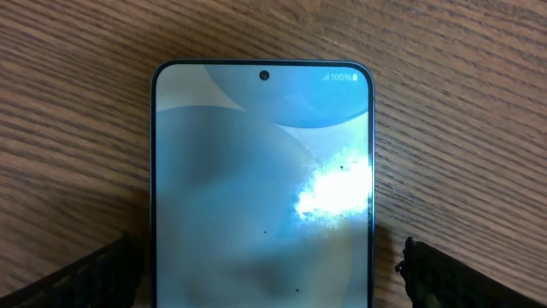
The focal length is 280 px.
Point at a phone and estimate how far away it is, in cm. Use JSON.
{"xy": [262, 122], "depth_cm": 8.8}
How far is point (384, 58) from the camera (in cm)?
10.8
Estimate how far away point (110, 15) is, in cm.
10.1
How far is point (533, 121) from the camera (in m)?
0.113
